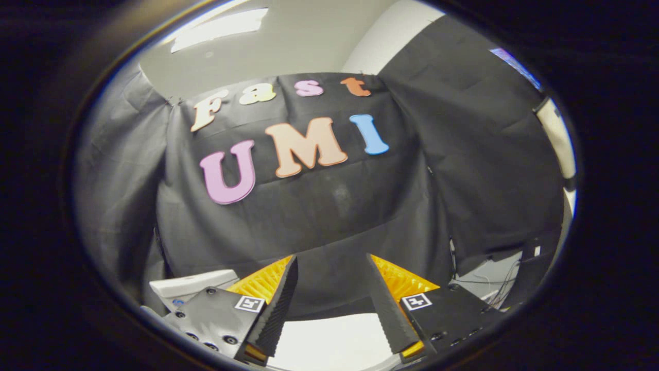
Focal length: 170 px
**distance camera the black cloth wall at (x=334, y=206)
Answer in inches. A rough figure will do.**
~29 in

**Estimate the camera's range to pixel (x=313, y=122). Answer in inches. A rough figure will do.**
~32 in

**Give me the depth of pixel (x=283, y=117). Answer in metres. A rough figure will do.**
~0.77 m

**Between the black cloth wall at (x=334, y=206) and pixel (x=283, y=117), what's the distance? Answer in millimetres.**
~584 mm

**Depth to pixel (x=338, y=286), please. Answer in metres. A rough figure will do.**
~0.65 m

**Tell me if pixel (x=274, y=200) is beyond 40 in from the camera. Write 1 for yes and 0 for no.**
0

